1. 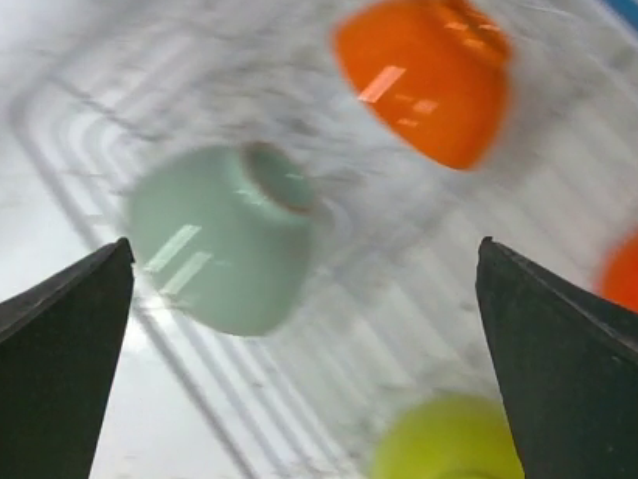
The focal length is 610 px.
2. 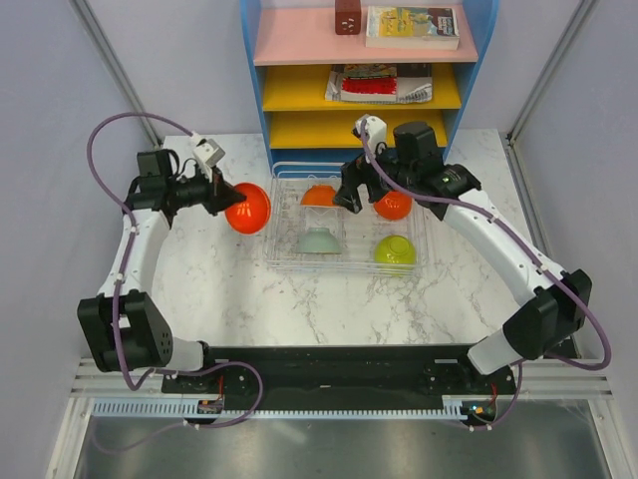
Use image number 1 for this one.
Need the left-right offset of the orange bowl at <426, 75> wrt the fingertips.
63 mm right
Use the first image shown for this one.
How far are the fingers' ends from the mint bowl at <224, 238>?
160 mm
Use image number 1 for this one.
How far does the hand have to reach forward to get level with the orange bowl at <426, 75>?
162 mm
